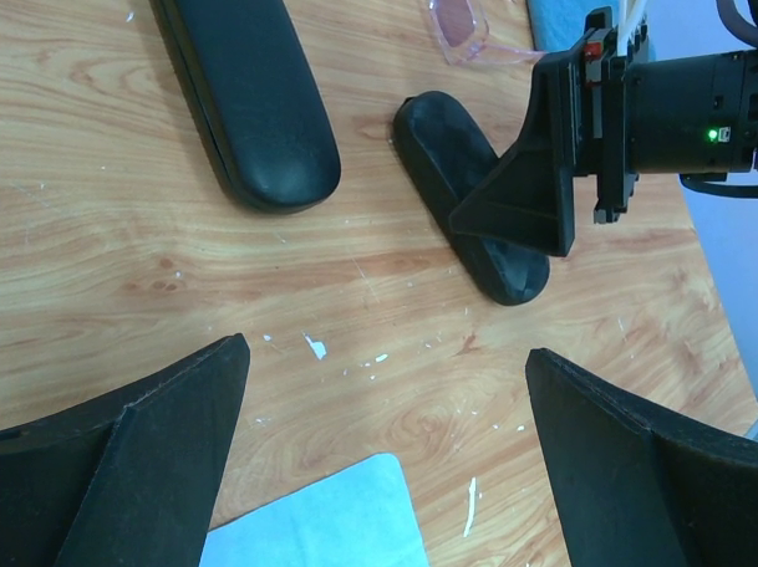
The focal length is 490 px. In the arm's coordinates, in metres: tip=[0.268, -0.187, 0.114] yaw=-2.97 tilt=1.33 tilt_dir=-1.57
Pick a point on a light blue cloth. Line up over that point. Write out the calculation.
Light blue cloth: at (345, 531)
Going straight down, the gripper lands at: (253, 399)
Gap right in the image: about 0.056 m
Gap up in the image: about -0.057 m
Image right, in the arm's axes = (cos(yaw), sin(yaw)) = (cos(-2.97), sin(-2.97)) = (-0.985, -0.171)
Image up, in the arm's axes = (-sin(yaw), cos(yaw)) = (0.171, -0.985)
Move = gap right * image right + gap up * image up = 0.056 * (-0.985, -0.171) + (-0.057) * (0.171, -0.985) = (-0.065, 0.047) m
Goal = tip + move = (0.268, -0.187) + (-0.065, 0.047) = (0.203, -0.140) m
Distance to move = sqrt((-0.065)^2 + 0.047^2) = 0.080 m
Lined up already (within 0.02 m)? 0.080 >= 0.02, so no
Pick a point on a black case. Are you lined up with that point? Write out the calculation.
Black case: at (234, 46)
Going straight down, the gripper lands at: (253, 399)
Gap right in the image: about -0.050 m
Gap up in the image: about 0.159 m
Image right, in the arm's axes = (cos(yaw), sin(yaw)) = (cos(-2.97), sin(-2.97)) = (-0.985, -0.171)
Image up, in the arm's axes = (-sin(yaw), cos(yaw)) = (0.171, -0.985)
Move = gap right * image right + gap up * image up = -0.050 * (-0.985, -0.171) + 0.159 * (0.171, -0.985) = (0.076, -0.148) m
Goal = tip + move = (0.268, -0.187) + (0.076, -0.148) = (0.344, -0.335) m
Distance to move = sqrt(0.076^2 + (-0.148)^2) = 0.166 m
Lined up (within 0.02 m)? 0.166 >= 0.02, so no
